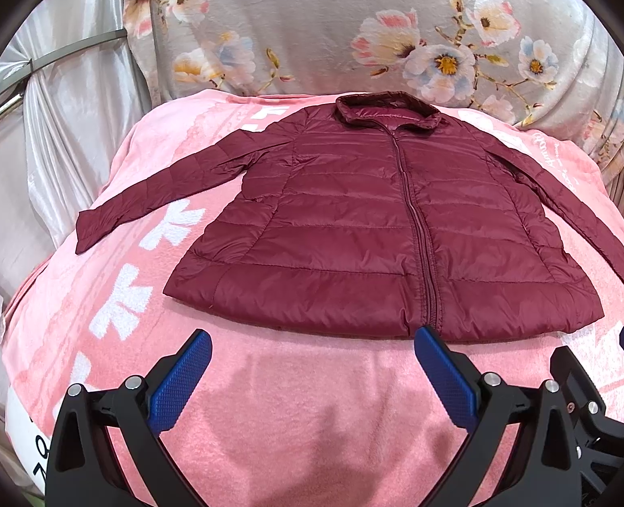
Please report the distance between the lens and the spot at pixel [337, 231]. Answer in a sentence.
I'd say 26.1 cm.

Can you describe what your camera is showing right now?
A maroon quilted jacket is spread out on a pink blanket with white bow shapes, with floral fabric behind it and my two black grippers with blue pads in the foreground.

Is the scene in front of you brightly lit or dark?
The scene is brightly lit.

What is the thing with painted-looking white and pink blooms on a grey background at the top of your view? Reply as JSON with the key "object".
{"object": "floral fabric"}

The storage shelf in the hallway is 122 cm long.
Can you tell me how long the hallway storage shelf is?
The hallway storage shelf is 122 cm long.

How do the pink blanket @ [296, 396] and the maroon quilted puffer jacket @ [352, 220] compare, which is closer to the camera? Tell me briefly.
Should be the pink blanket.

